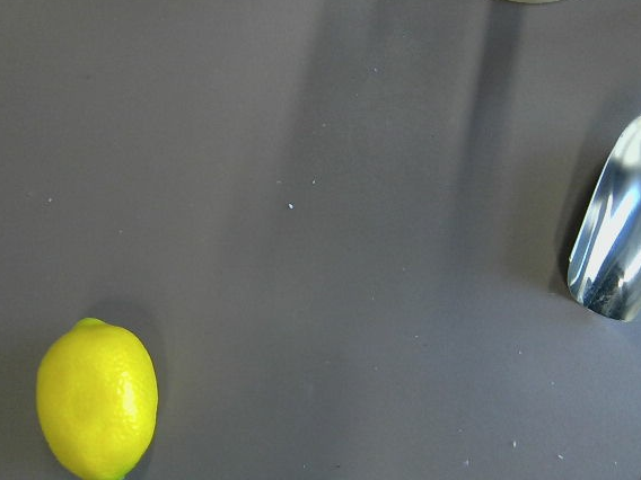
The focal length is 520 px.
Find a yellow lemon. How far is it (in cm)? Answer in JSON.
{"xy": [95, 375], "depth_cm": 28.3}
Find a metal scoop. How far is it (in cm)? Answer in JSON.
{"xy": [622, 255], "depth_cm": 33.1}
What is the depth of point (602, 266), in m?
0.333
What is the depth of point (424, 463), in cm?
32.3
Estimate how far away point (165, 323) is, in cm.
34.2
